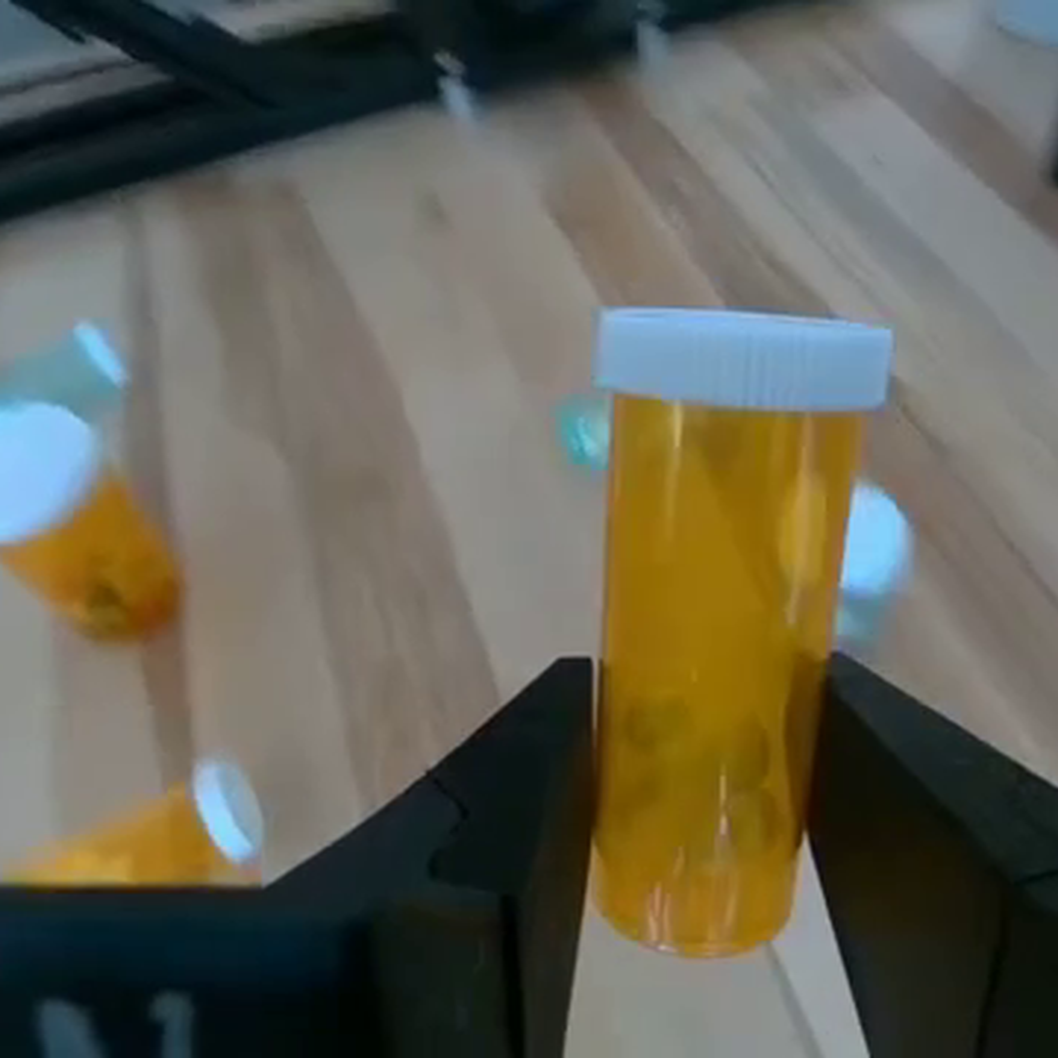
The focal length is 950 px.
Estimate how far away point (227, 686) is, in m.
0.294
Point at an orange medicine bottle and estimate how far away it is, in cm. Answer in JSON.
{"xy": [745, 386], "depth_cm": 8.2}
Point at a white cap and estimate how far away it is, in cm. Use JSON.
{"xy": [13, 480], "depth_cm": 26.4}
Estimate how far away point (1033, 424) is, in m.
0.326
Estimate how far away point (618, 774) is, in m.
0.095
